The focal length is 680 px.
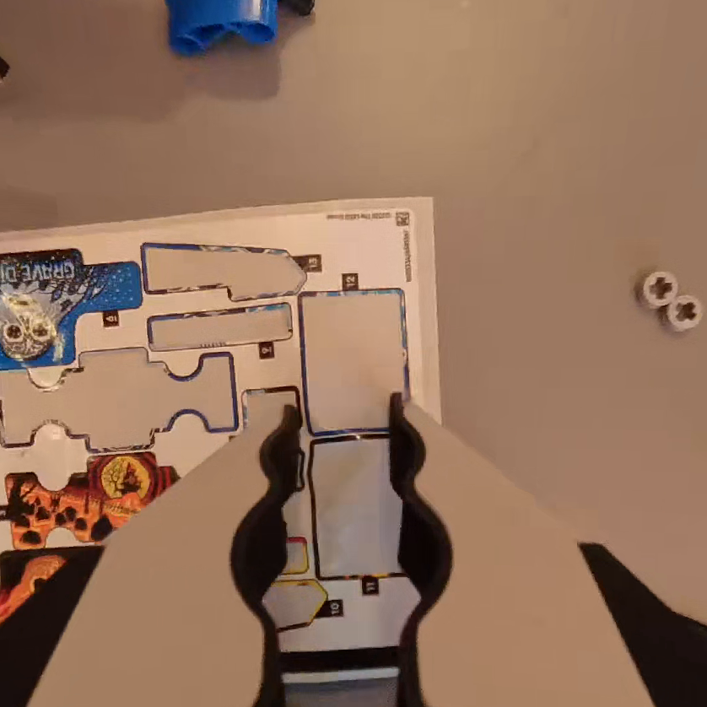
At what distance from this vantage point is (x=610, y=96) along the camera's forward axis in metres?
0.164

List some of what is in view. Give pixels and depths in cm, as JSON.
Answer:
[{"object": "sticker sheet", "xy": [113, 437], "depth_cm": 15.5}]

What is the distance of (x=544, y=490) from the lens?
0.497 ft

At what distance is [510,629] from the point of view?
76 millimetres

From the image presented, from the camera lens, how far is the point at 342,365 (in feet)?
0.513

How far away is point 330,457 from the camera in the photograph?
0.503 ft

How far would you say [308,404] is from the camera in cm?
15.6

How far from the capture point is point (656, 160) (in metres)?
0.162

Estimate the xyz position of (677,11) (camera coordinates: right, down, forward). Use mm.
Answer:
(71, -71, 166)

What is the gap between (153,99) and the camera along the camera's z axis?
6.58 inches
